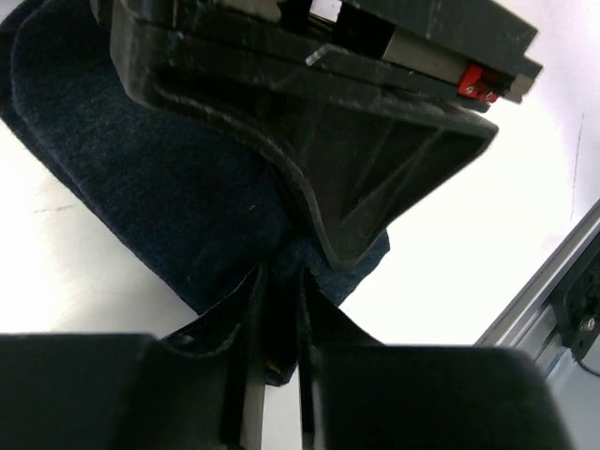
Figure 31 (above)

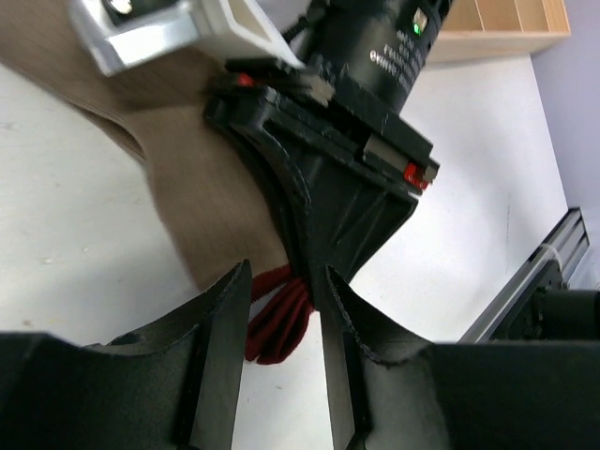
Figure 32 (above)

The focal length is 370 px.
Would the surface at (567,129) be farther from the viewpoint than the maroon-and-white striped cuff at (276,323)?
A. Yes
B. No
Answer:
A
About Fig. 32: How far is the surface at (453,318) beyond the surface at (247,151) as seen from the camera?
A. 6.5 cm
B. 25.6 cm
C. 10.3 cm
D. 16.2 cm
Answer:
D
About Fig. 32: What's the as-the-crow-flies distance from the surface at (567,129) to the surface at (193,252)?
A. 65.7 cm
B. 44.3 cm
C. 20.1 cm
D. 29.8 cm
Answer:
A
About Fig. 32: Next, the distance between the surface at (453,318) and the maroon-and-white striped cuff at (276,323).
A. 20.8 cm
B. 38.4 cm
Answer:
A
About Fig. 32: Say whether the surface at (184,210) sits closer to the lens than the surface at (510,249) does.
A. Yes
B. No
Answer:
A
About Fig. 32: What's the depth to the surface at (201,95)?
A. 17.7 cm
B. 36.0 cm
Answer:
A
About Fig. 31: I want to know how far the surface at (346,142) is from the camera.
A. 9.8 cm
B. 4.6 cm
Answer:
A
